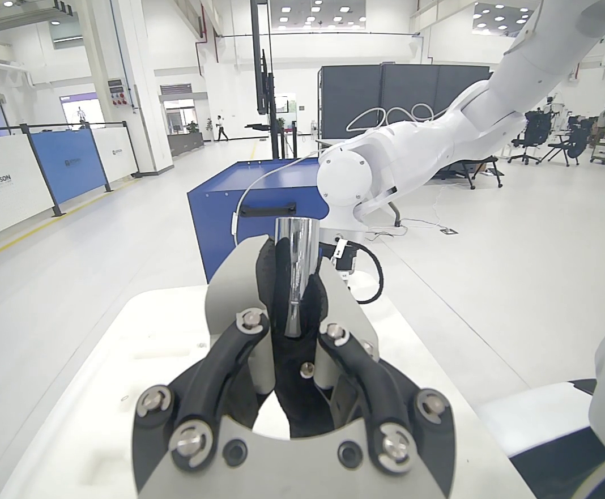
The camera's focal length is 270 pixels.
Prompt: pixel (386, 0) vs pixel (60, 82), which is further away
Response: Pixel (386, 0).

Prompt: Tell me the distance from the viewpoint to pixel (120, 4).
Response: 401cm.

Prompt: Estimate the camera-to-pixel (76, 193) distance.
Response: 396cm.

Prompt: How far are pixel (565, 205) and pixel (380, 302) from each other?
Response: 393cm.

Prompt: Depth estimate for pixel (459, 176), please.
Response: 453cm.

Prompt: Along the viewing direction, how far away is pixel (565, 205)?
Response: 312cm.

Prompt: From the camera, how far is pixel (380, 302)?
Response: 58cm.

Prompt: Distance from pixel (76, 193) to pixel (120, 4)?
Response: 306cm.

